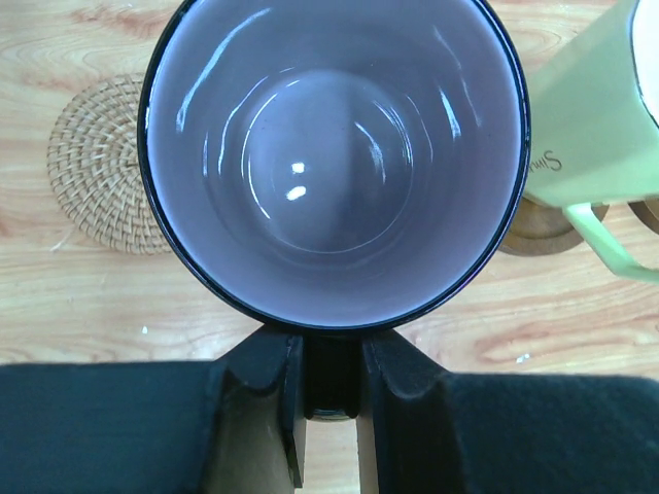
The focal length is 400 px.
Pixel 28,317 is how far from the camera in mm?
208
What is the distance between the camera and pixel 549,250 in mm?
241
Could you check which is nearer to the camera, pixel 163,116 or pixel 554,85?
pixel 163,116
